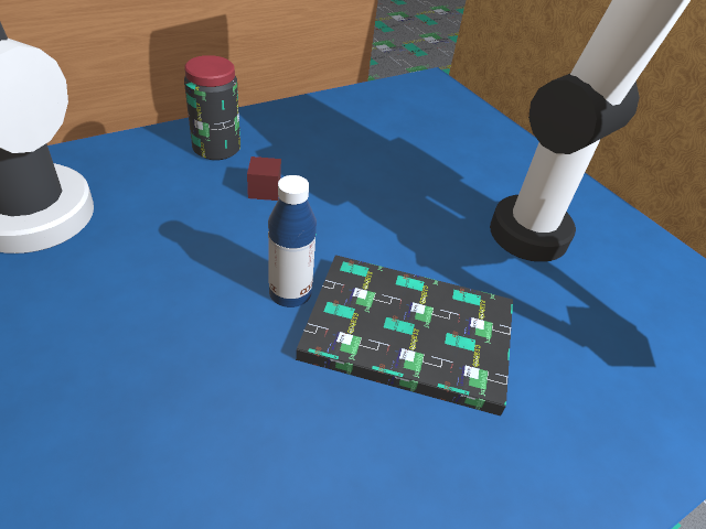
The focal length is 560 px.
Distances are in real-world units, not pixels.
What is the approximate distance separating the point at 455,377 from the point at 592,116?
307 millimetres

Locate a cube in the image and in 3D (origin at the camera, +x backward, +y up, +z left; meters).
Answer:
(264, 177), at (-0.744, 0.116, 0.119)

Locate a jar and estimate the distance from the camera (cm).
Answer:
(213,107), 75.7 cm

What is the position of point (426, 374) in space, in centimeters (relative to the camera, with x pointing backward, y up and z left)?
(-56.8, -11.2, -7.5)

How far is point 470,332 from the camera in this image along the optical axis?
2.010 feet

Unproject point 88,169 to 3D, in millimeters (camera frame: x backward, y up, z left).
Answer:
(-780, 133, 370)

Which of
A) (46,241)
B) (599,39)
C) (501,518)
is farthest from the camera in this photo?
(46,241)

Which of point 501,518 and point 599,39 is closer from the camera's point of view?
point 501,518

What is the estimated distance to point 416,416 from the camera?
21.82 inches

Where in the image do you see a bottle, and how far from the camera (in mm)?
(291,244), 568 mm

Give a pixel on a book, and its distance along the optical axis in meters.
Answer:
(412, 334), 0.602 meters

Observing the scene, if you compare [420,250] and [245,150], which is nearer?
[420,250]

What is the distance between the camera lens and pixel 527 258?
28.65 inches

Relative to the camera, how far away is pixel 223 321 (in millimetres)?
614

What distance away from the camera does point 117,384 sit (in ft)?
1.793

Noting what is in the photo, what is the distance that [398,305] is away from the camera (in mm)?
630

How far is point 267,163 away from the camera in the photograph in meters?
0.761

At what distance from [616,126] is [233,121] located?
0.496 meters

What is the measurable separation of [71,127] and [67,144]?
0.287 meters

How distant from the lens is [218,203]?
2.478ft

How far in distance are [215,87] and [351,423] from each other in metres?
0.476
